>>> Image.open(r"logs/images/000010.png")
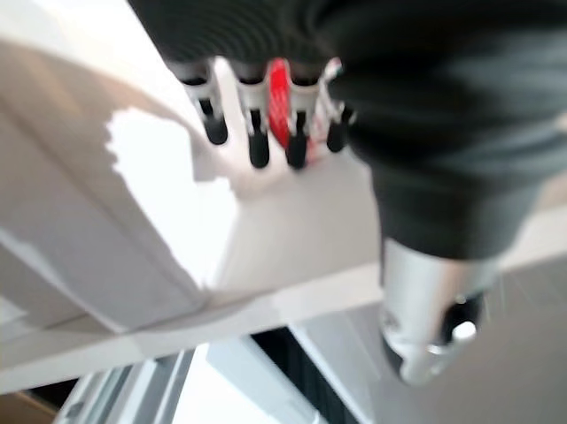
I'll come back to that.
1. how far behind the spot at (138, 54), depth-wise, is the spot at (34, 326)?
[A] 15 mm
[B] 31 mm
B
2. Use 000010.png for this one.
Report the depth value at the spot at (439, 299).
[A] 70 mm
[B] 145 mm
A
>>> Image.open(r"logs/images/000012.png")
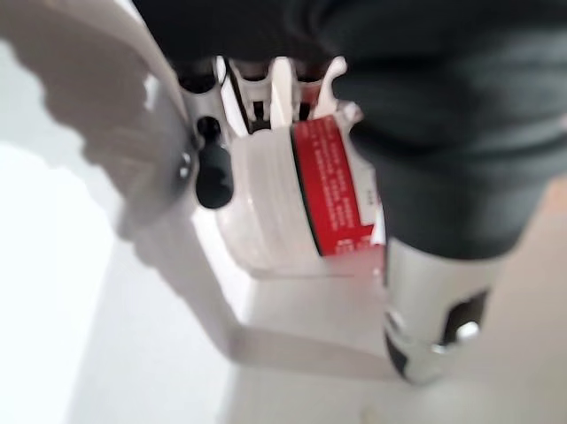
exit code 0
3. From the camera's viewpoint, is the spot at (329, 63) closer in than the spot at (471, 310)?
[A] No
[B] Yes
A
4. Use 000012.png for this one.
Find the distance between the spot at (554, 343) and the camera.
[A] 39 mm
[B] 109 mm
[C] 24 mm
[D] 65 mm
B
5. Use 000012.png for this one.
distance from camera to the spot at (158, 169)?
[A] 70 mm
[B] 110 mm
B
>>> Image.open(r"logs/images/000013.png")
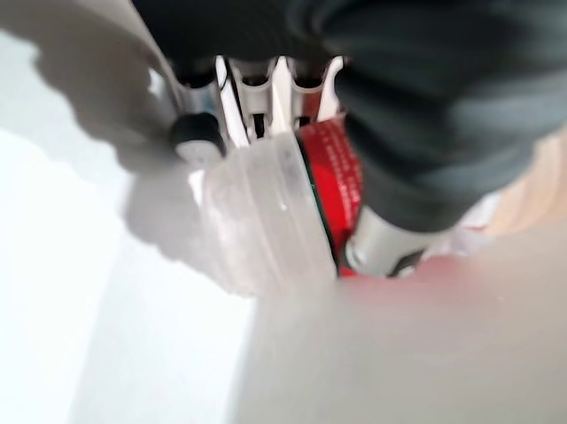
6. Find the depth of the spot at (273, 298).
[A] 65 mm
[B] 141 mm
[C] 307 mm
B
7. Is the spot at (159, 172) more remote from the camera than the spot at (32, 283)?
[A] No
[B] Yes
B
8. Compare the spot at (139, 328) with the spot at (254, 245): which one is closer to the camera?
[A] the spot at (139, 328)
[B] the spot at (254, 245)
A
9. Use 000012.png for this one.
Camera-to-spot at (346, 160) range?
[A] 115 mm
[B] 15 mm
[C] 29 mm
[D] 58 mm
A
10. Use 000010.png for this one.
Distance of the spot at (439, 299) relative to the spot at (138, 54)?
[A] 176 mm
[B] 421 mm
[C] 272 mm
A
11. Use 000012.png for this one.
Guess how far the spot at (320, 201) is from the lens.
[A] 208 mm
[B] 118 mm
B
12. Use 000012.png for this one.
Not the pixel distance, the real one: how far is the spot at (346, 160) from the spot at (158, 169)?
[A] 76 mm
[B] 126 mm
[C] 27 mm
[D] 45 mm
A
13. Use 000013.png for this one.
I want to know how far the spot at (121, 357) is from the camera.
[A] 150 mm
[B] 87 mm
B
